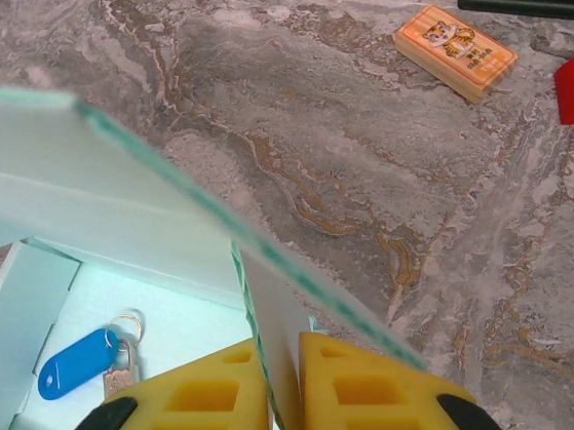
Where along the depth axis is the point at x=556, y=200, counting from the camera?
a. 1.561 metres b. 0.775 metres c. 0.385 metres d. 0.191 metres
d
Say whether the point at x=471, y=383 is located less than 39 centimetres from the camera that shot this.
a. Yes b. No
a
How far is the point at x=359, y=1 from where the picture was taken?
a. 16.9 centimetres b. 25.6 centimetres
b
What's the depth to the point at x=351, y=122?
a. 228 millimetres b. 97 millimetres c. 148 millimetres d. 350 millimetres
a
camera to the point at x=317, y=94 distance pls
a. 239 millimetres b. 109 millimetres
a
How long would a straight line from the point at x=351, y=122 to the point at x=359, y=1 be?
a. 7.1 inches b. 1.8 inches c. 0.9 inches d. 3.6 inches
d
